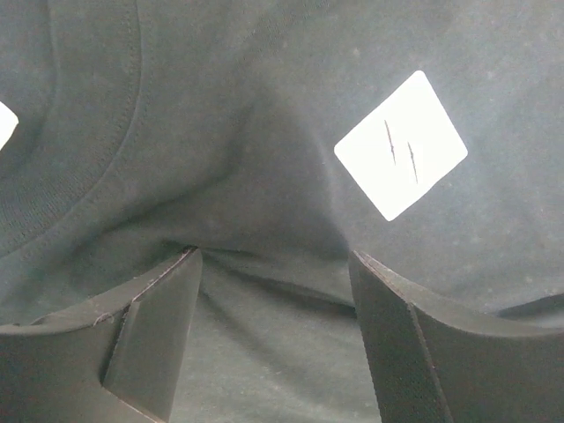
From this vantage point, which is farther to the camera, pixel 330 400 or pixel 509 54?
pixel 330 400

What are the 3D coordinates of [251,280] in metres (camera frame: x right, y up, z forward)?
(-0.011, -0.031, 0.162)

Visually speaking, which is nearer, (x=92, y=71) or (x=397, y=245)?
(x=92, y=71)

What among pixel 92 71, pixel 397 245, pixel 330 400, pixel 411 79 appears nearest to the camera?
pixel 92 71

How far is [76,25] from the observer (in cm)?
11.0

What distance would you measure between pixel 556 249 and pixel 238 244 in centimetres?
17.2

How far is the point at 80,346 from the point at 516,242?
204 millimetres

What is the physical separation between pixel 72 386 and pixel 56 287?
99 millimetres

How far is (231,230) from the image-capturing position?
148mm

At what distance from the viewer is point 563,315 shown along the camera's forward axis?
20.0 cm

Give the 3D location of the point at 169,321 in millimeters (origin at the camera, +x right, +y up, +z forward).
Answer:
(-34, -34, 112)

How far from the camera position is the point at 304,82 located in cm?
13.4

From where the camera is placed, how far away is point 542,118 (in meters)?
0.163

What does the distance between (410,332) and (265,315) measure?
0.095 m

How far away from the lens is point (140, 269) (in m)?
0.150

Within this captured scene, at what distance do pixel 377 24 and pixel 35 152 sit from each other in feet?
0.450

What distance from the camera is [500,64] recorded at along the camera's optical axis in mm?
150

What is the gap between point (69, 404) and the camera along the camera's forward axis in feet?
0.206

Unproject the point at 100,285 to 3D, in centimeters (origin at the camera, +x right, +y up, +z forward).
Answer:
(-7.5, -3.0, 14.7)

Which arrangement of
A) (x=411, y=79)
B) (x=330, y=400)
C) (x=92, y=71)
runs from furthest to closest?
(x=330, y=400)
(x=411, y=79)
(x=92, y=71)

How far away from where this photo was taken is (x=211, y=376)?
0.569 feet

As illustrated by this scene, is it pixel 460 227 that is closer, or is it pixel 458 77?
pixel 458 77

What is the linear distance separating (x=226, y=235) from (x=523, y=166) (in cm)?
15.1
